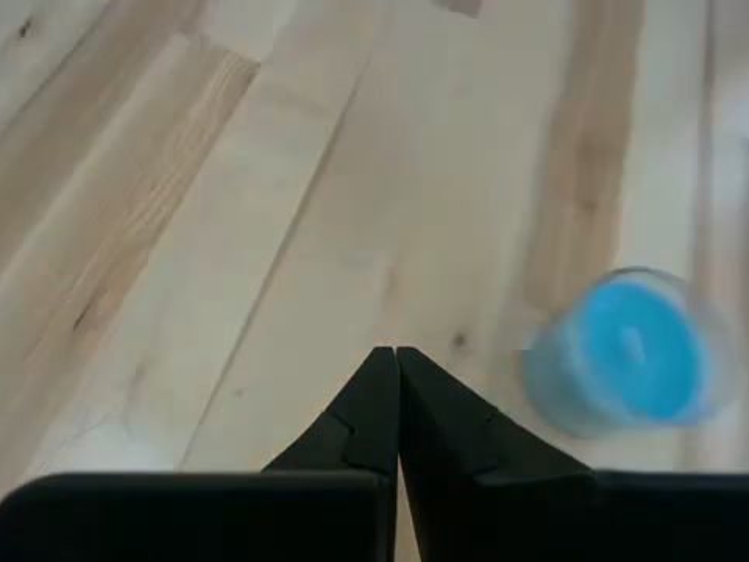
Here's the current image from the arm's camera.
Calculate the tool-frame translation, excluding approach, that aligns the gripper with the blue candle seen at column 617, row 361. Right by 7.4cm, then down by 2.1cm.
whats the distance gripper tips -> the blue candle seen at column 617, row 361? 8.9cm.
